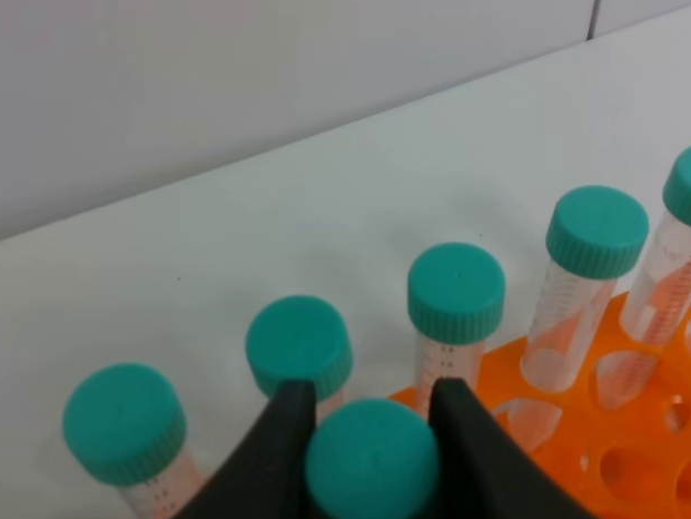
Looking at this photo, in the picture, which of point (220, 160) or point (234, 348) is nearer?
point (234, 348)

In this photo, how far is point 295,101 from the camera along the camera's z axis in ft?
1.269

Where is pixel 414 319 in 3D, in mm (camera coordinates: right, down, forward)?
(16, 13, 153)

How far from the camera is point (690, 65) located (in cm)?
42.4

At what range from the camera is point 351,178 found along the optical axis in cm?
36.7

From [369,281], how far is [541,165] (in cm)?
12.2

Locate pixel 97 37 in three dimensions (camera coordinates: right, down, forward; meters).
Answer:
(-0.115, -0.103, 0.316)

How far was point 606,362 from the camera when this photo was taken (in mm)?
222

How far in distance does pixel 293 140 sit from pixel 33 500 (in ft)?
0.776

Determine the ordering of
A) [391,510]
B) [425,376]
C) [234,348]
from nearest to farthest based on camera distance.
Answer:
[391,510] → [425,376] → [234,348]

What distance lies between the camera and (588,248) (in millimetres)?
154

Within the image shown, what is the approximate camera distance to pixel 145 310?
31.3 centimetres

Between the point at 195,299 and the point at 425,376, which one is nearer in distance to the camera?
the point at 425,376

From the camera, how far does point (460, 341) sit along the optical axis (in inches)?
5.85

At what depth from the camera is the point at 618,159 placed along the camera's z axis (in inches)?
14.37

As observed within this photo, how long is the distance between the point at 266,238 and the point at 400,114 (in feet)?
0.408

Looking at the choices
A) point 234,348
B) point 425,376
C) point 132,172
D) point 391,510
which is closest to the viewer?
point 391,510

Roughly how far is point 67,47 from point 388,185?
0.169 m

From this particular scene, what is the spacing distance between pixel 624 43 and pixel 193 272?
1.038 feet

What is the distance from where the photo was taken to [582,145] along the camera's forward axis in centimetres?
37.5

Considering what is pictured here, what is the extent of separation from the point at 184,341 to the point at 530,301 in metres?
0.154

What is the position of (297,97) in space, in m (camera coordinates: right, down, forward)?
(-0.027, -0.092, 0.386)
